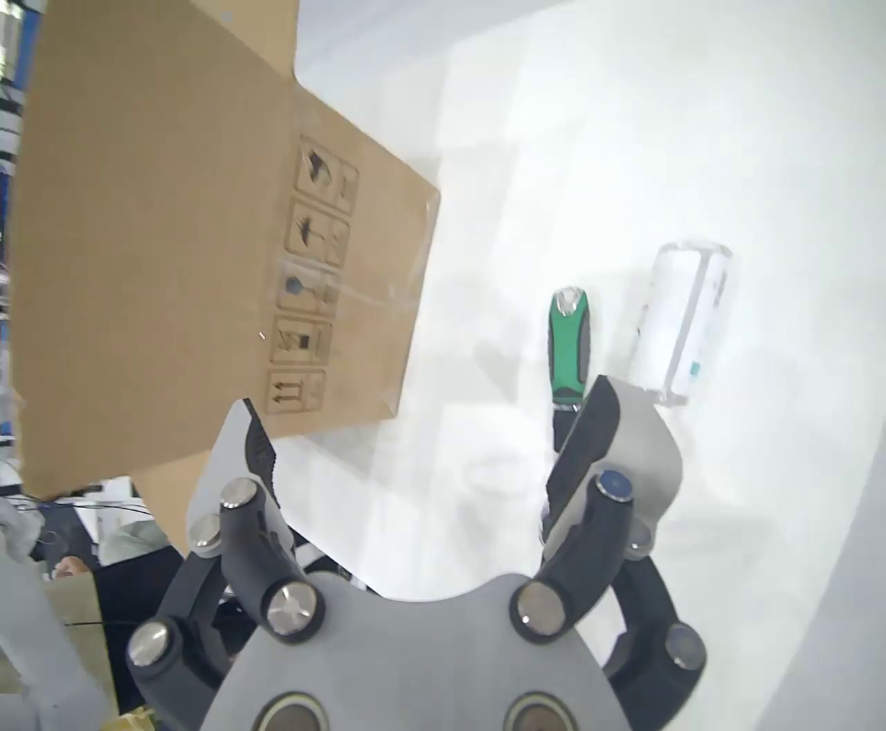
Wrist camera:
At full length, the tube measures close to 101 mm.
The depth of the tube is 199 mm.
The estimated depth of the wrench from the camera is 247 mm.
